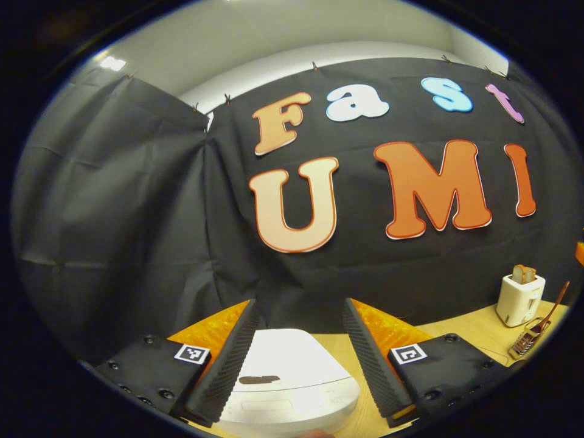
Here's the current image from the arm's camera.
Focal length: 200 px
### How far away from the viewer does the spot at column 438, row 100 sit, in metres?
0.399 metres

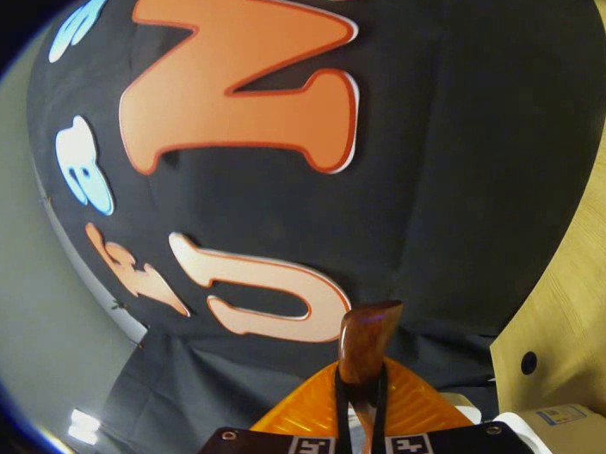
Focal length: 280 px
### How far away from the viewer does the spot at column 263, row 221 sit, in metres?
0.361 metres

